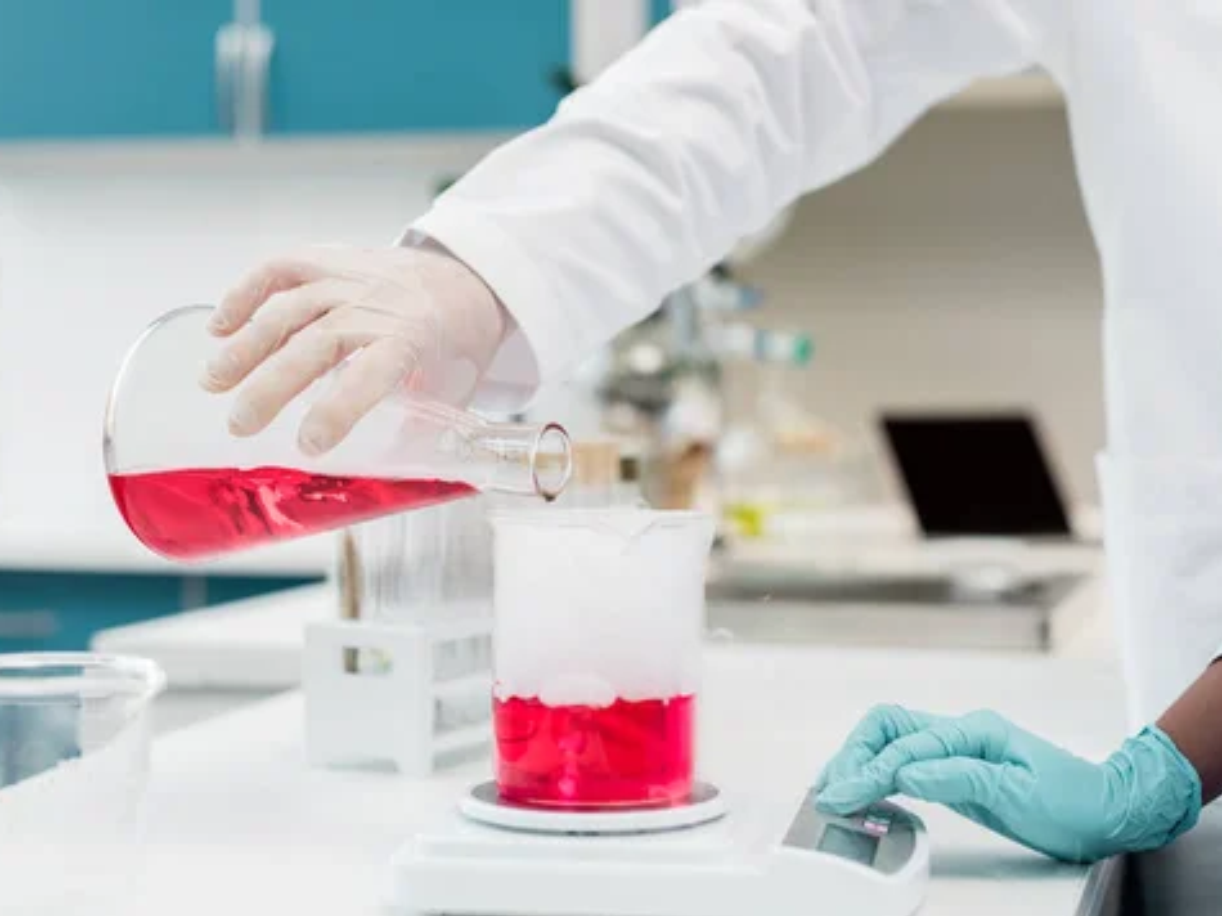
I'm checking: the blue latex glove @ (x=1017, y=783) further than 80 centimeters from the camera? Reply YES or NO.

YES.

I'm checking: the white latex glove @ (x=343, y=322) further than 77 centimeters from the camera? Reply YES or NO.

YES.

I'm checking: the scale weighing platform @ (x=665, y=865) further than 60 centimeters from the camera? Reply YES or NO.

YES.

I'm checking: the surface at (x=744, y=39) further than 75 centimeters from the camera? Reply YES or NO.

YES.

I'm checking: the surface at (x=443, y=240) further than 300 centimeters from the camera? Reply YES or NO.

NO.

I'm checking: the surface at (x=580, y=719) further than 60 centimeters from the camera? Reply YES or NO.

YES.

